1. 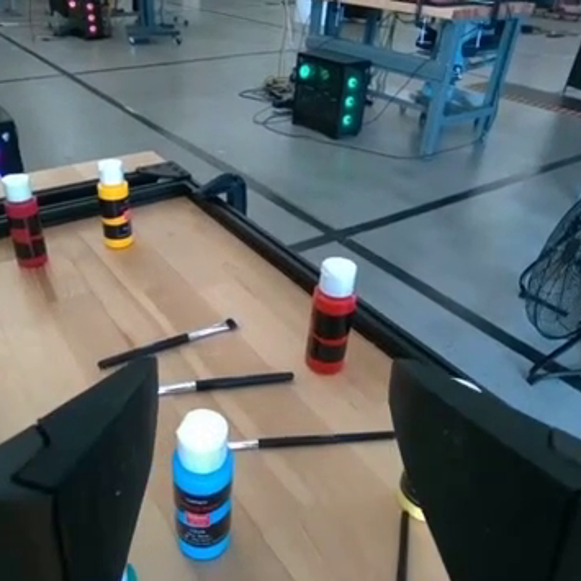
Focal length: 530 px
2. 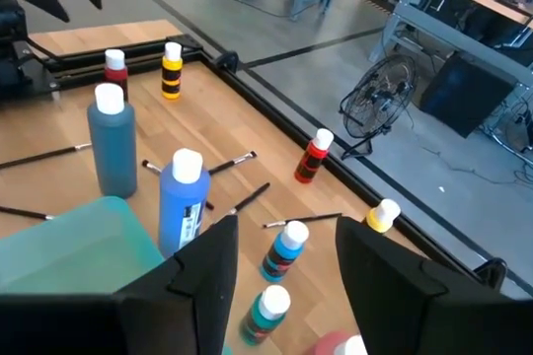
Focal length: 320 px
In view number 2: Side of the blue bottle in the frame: left.
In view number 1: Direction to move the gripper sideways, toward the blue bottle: left.
